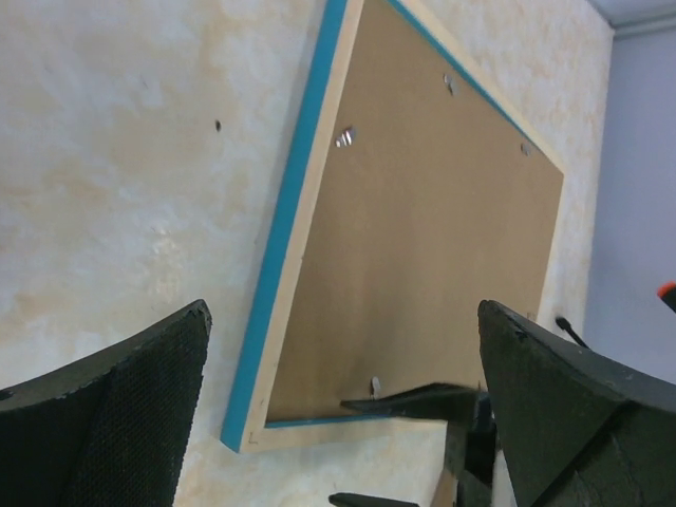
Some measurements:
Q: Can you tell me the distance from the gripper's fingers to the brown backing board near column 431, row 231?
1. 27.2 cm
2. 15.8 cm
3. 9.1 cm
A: 1
